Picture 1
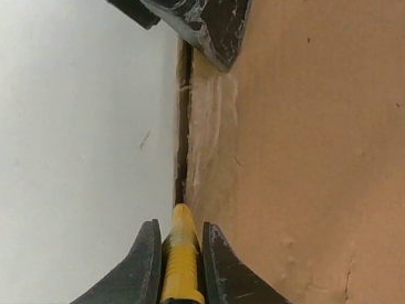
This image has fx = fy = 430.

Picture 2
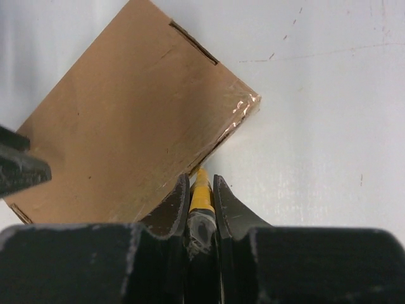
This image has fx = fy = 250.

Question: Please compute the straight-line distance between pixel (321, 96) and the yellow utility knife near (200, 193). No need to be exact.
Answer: It comes to 15 centimetres.

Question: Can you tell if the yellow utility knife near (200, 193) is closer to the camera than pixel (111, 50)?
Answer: Yes.

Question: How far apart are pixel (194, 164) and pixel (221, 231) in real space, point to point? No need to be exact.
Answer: Just about 13 centimetres.

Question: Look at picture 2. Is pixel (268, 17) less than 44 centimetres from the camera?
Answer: Yes.

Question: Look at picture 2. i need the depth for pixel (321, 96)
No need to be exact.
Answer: Depth: 21 centimetres.

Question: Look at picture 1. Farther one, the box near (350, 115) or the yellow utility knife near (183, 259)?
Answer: I'd go with the box.

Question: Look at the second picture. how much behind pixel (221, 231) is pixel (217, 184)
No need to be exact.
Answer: Pixel (217, 184) is farther by 5 centimetres.

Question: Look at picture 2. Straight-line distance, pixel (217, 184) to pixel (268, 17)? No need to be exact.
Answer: It comes to 17 centimetres.

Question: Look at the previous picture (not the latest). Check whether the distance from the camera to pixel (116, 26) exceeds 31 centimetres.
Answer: No.

